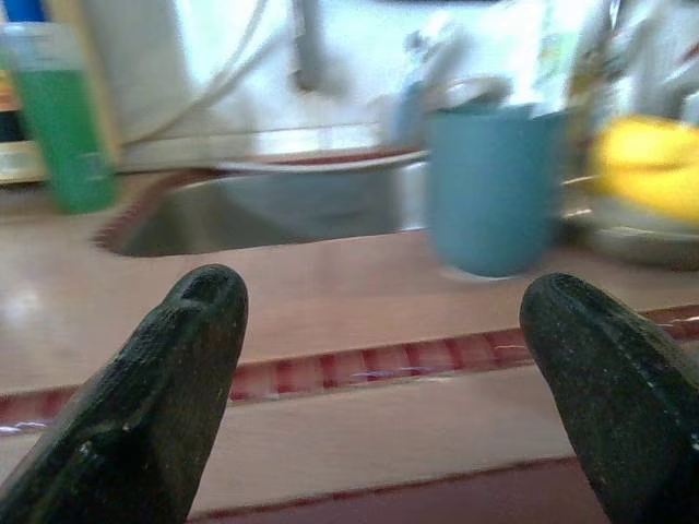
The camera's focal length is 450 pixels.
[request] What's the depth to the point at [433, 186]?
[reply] Maybe 10.0 inches.
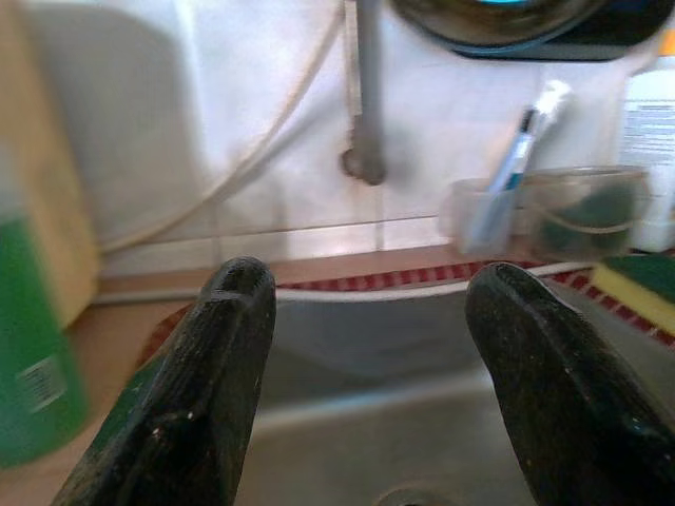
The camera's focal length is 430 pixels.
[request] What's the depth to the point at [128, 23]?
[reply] Maybe 15.7 inches.
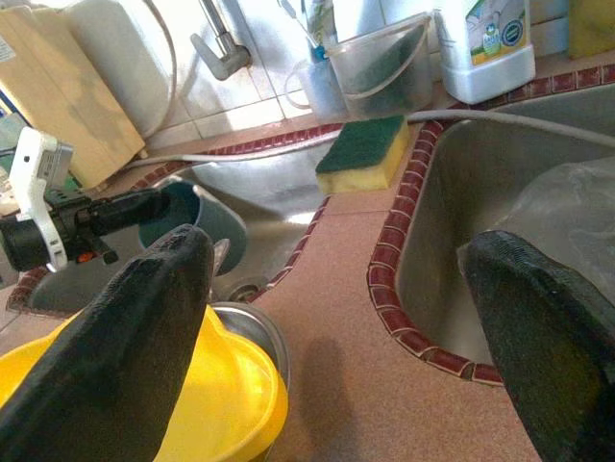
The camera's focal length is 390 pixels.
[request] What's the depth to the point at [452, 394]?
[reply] Maybe 6.9 inches.
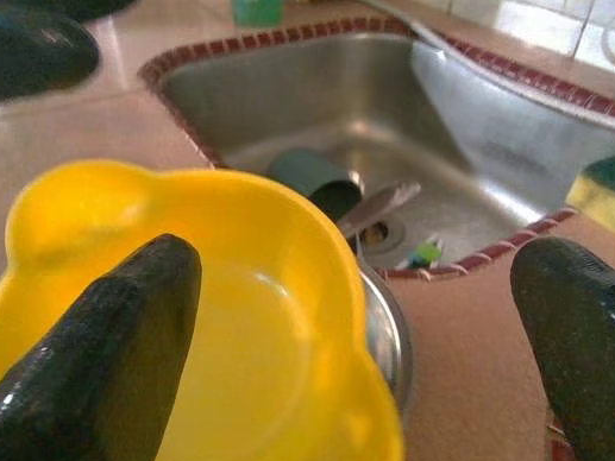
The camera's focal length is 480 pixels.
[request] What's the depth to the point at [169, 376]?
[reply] Maybe 3.3 inches.
